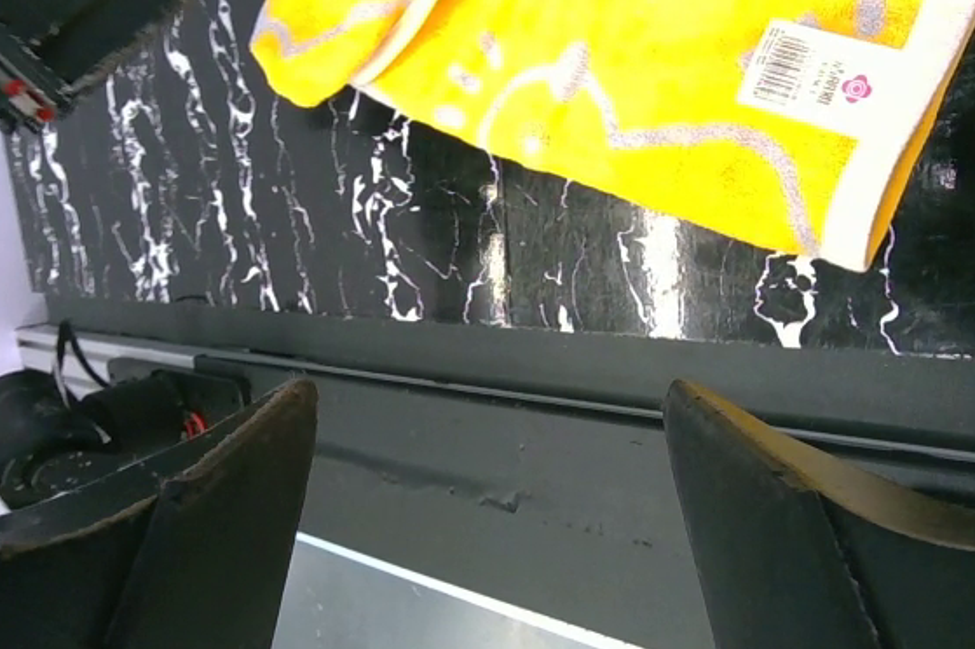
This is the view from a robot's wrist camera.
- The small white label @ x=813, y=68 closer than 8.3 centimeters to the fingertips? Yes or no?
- No
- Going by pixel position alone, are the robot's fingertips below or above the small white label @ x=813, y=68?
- Below
